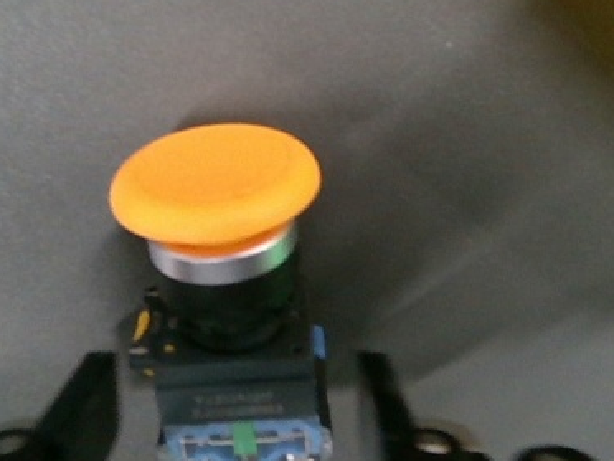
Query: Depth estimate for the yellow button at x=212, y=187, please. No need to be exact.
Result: 0.11 metres.
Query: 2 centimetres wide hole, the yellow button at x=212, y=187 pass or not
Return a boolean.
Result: False
